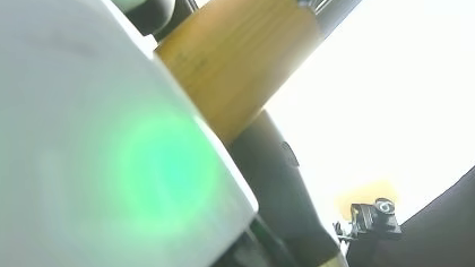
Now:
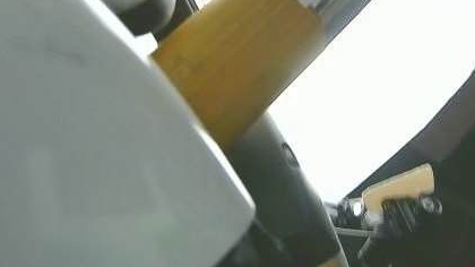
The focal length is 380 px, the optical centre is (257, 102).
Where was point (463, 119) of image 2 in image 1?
out of view
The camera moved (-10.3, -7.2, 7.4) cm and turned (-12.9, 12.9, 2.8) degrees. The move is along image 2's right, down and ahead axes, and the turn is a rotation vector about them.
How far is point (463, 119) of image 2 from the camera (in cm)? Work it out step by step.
Same point in image 1: out of view, so can't triangulate
Estimated depth ≈ 217.9 cm
